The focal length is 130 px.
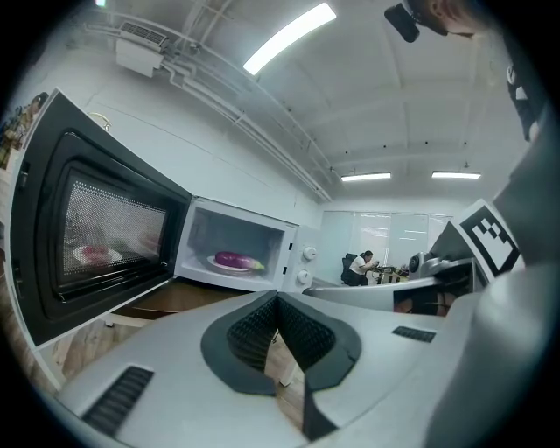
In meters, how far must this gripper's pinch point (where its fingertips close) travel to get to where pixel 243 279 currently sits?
0.314

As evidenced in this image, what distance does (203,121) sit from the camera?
1.856 m

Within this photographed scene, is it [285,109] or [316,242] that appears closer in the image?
[316,242]

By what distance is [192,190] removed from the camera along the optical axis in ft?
6.287

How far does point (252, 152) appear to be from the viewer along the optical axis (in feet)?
8.663

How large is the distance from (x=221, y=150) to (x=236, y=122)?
57.7cm

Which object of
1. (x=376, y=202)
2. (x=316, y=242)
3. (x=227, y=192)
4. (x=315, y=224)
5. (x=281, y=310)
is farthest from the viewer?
(x=315, y=224)

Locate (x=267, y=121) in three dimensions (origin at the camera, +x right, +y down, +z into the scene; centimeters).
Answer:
(-27.8, -223.3, 246.9)

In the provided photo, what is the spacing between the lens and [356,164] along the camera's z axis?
325.8 centimetres

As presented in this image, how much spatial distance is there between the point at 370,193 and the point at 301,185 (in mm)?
2129

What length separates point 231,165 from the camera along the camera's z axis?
235.8cm

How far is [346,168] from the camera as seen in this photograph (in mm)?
3569

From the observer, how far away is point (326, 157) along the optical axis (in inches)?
140.46

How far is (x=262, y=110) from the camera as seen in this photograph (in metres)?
2.237

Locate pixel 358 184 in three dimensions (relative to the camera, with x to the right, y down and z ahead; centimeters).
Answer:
(249.8, -124.3, 377.7)

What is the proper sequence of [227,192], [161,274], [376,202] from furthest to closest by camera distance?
[376,202]
[227,192]
[161,274]

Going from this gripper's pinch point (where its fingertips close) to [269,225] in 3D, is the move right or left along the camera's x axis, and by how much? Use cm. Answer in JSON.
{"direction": "left", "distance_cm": 3.8}

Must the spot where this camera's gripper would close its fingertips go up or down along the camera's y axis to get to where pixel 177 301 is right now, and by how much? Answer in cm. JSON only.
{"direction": "down", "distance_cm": 12.0}

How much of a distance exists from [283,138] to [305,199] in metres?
1.819

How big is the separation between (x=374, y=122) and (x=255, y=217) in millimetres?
3465

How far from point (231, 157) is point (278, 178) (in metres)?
1.267

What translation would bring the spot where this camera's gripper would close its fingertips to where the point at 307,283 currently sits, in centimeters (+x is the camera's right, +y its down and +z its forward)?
(8.0, 14.1, 28.4)

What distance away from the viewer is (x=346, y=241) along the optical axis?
3.596m

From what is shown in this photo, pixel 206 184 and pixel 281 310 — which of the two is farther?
pixel 206 184

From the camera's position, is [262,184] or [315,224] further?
[315,224]

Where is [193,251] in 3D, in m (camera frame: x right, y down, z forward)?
(-0.321, 0.107, 0.436)

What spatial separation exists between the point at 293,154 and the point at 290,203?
1.273 m
